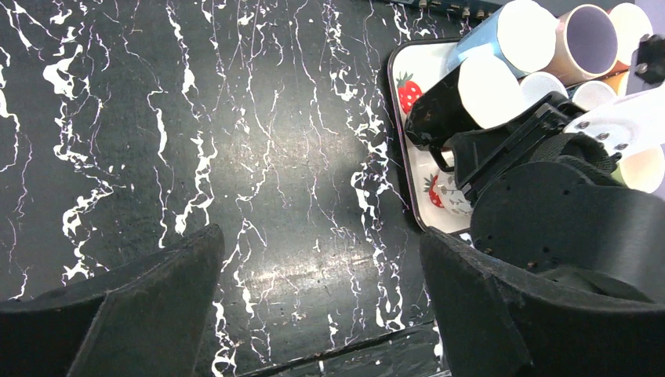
lateral correction for the mug at (x=583, y=62): right
remaining stroke from fingertips to the tray at (x=416, y=62) (metres): 0.348
lateral correction for the tray at (x=416, y=62) (metres; count right as positive): 0.125
